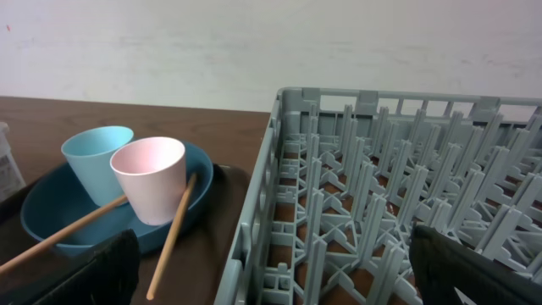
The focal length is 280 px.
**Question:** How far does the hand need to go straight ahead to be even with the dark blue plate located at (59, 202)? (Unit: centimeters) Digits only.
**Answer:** 19.6

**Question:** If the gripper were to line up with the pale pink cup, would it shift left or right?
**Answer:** left

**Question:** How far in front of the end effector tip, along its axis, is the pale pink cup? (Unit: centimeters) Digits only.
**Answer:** 22.1

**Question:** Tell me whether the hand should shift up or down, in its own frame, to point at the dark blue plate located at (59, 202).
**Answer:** down

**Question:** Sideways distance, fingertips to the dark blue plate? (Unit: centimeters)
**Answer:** 25.0 left

